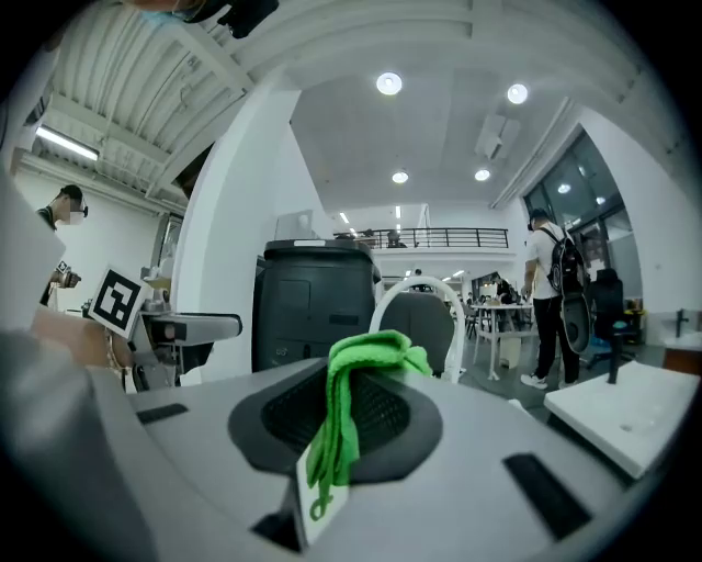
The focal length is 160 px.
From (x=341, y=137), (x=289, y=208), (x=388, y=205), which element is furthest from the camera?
(x=388, y=205)

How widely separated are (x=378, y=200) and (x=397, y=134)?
2417mm

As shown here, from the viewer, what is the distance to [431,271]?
5.430 meters

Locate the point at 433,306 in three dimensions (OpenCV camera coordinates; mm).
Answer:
(419, 124, 705)

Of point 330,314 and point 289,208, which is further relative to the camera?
point 289,208

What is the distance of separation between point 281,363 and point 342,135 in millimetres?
4730

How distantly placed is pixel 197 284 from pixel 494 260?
6.480 m

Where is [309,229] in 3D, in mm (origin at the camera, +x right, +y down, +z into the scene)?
(-381, -573, 1838)

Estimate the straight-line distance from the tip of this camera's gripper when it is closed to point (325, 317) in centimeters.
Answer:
55.3

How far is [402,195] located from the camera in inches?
201.01

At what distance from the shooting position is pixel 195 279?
426 millimetres

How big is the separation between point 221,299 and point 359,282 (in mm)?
514

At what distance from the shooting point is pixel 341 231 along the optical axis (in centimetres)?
620.5

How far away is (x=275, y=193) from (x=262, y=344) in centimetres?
192.6

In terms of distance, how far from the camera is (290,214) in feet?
6.313

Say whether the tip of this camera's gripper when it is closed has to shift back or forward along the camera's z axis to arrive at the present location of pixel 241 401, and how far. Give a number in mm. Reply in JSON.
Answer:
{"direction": "back", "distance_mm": 57}

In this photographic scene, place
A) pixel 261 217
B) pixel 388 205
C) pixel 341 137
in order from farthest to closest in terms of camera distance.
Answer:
pixel 388 205
pixel 341 137
pixel 261 217

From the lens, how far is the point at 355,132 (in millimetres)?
3197

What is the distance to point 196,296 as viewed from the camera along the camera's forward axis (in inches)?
16.23

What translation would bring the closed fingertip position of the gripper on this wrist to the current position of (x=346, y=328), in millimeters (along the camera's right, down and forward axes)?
(18, 141, 534)

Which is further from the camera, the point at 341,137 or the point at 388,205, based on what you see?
the point at 388,205

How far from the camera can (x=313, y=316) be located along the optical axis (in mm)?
649

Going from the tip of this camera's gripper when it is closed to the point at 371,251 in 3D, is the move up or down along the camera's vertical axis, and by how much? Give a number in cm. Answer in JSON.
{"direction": "up", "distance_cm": 17.4}

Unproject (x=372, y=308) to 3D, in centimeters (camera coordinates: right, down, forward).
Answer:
(12.4, 12.4, 69.1)

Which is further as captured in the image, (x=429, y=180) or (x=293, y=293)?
(x=429, y=180)

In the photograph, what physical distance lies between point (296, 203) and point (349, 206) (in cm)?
377.8

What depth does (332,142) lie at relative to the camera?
3.518 metres
